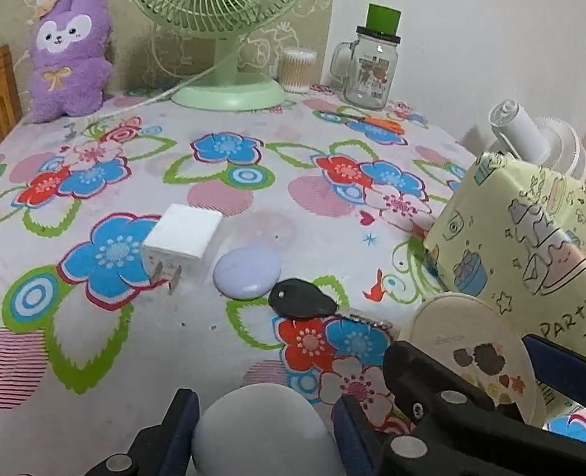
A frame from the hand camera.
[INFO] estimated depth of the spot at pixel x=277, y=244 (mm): 239
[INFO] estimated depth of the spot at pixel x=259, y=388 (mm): 101
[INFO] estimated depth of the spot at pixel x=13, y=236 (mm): 212
